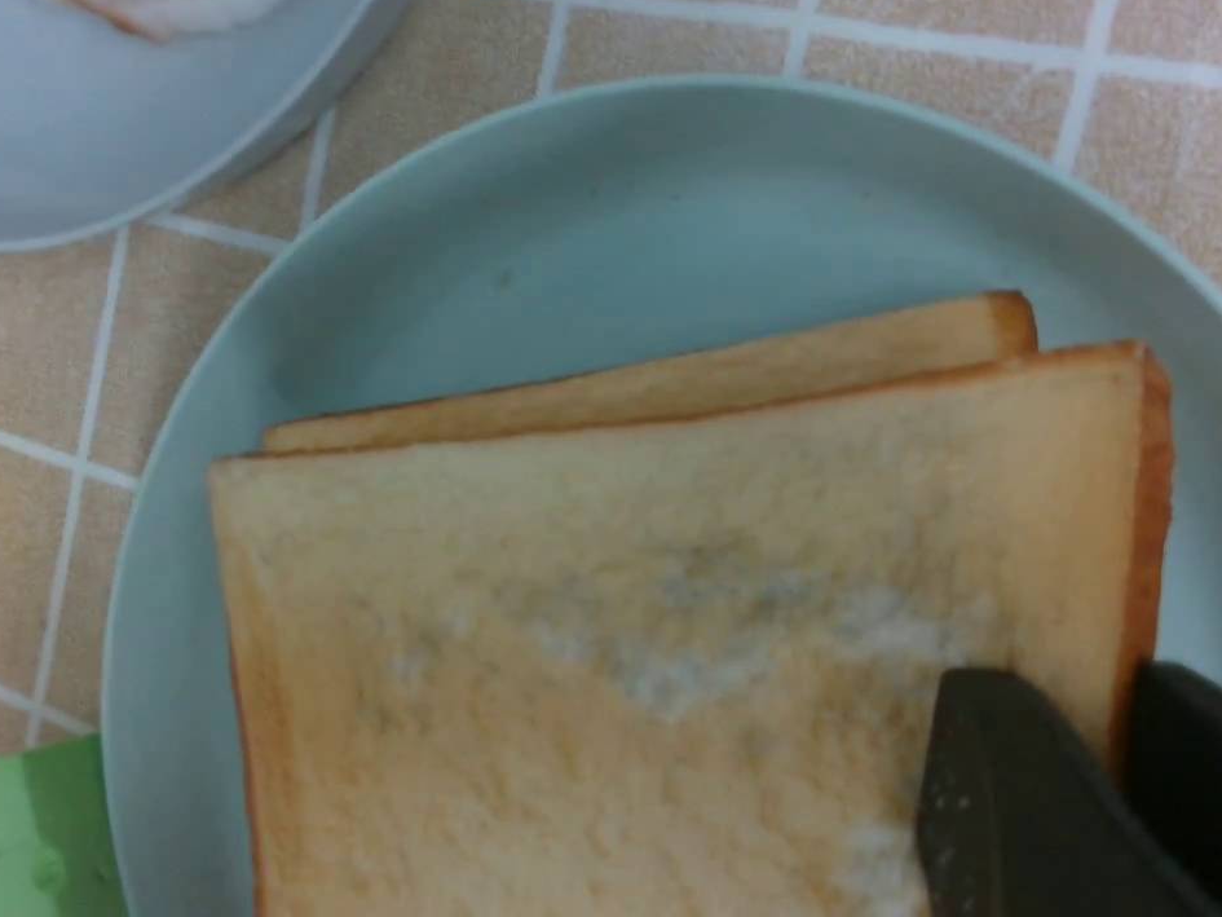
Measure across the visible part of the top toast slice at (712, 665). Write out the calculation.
Actual size ≈ 10.6 cm
Edges: (243, 727), (1156, 608)
Size in the image = √((1156 − 243)² + (727 − 608)²) = 921 px
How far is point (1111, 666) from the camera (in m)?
0.10
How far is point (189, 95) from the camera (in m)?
0.22
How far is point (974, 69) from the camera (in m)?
0.17
